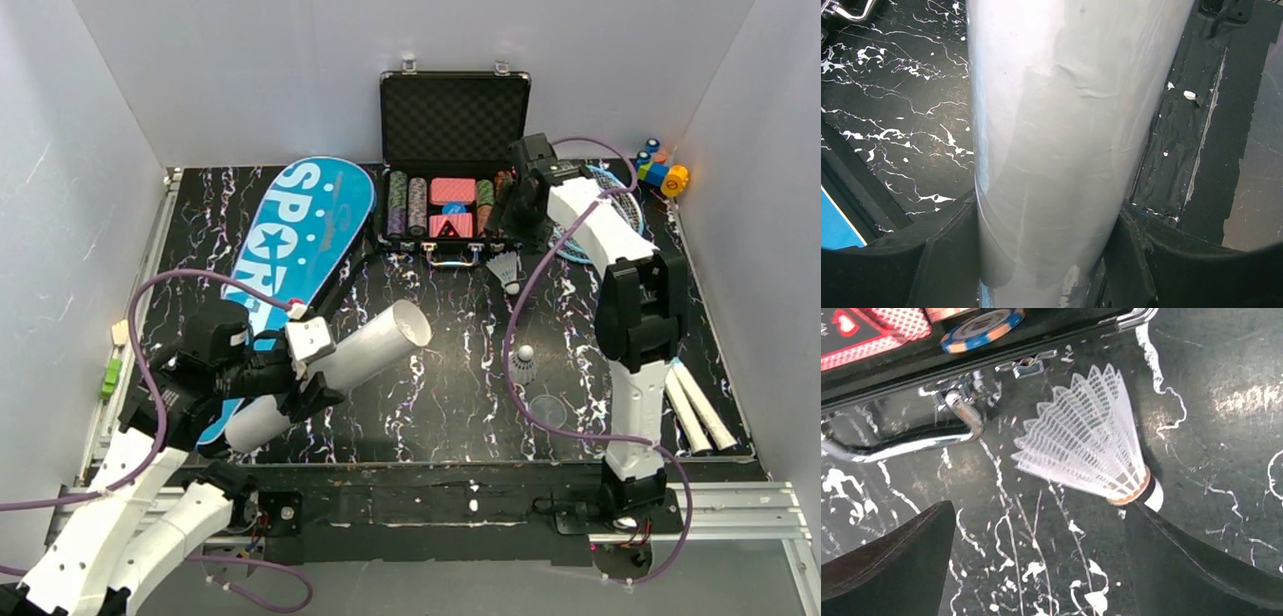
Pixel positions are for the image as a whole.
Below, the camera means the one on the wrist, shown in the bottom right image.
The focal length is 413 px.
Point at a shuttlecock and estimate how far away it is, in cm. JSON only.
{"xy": [1086, 439], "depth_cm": 22.2}
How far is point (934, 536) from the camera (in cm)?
12.3
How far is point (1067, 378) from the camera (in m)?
0.21
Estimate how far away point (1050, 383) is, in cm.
21.7
